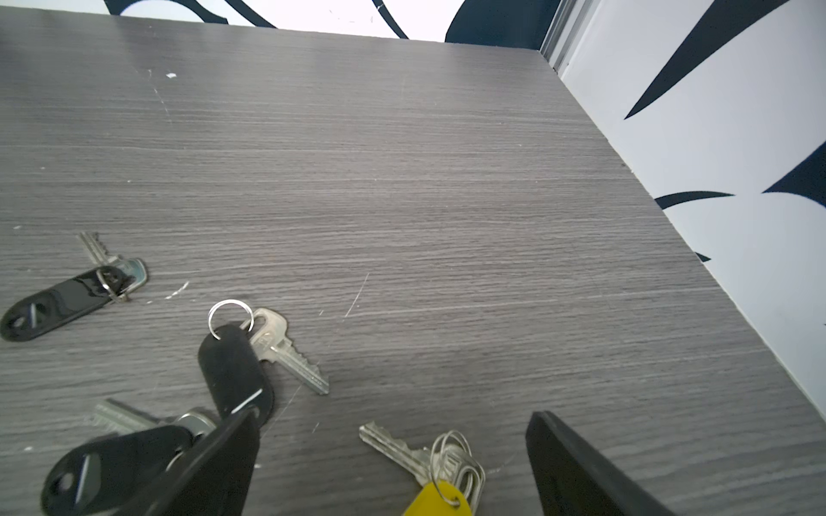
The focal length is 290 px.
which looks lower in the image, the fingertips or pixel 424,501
Pixel 424,501.

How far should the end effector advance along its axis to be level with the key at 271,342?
Approx. 4.8 cm.

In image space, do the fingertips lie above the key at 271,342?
No.

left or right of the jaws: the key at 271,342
Left.

